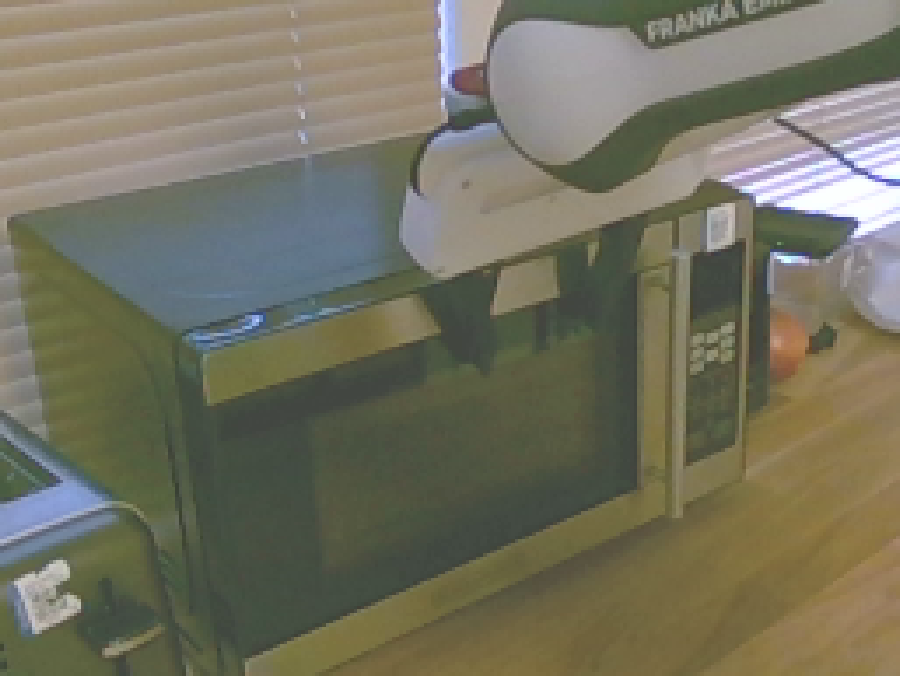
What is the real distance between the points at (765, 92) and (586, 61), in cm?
8.2
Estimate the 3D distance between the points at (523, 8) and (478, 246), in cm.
20.4
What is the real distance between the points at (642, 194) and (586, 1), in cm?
26.9
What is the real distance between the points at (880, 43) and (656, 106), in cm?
10.4
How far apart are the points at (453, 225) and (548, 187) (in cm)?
6.3
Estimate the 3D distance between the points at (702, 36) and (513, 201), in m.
0.249
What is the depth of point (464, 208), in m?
0.736
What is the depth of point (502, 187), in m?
0.748
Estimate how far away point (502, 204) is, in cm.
75.4
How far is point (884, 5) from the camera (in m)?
0.478
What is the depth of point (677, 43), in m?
0.535
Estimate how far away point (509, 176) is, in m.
0.742
